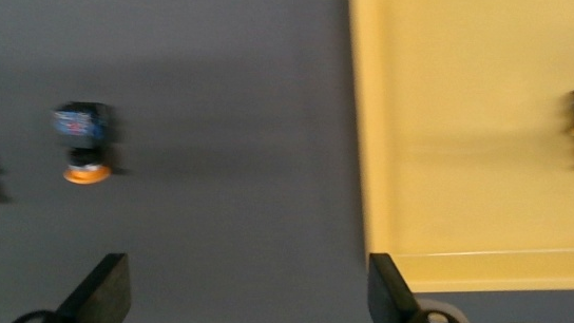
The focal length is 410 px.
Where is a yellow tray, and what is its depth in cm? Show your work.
Location: (477, 30)
Endpoints: (357, 107), (568, 103)
Apparent span = sqrt((568 - 357)^2 + (107 - 103)^2) = 211 px
Real span ≈ 18.5 cm
Distance = focal length * real span / apparent span = 410 * 18.5 / 211 = 35.9 cm
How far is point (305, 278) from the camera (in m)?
0.467
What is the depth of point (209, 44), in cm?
37.5
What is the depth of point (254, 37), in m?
0.367
